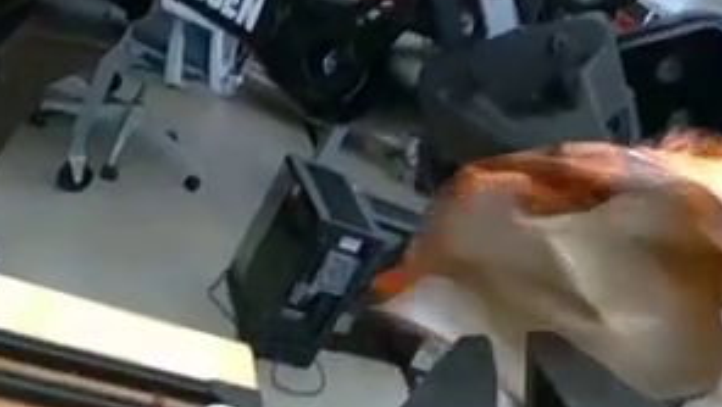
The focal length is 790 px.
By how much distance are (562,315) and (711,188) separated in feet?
0.104

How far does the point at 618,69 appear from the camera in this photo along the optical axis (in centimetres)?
24.0

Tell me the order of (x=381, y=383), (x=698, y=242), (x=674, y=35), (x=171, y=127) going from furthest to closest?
(x=171, y=127)
(x=381, y=383)
(x=674, y=35)
(x=698, y=242)

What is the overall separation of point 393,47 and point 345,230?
1.977m

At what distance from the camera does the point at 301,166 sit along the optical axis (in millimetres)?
2565

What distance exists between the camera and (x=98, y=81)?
9.245 ft

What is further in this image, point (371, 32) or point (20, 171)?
point (20, 171)

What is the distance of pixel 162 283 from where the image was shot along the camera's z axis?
8.014 ft

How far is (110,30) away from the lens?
0.522m

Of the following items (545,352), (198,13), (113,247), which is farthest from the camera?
(113,247)

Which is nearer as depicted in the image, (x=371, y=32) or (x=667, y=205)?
(x=667, y=205)

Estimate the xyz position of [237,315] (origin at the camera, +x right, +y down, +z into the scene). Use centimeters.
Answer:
(-38.2, 35.3, 250.6)

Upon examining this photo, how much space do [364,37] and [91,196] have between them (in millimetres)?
2517

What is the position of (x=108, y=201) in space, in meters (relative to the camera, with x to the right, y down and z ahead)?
(-0.842, -0.006, 2.720)

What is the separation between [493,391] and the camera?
8.3cm

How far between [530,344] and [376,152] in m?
4.295

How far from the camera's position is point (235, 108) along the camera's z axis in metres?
4.191

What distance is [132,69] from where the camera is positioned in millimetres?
2903

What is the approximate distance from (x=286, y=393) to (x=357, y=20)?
2111mm

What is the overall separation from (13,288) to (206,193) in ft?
7.525

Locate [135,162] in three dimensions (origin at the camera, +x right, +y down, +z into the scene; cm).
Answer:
(-85.1, -15.6, 307.6)

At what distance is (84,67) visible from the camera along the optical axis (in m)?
0.544

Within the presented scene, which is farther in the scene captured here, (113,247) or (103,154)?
(103,154)
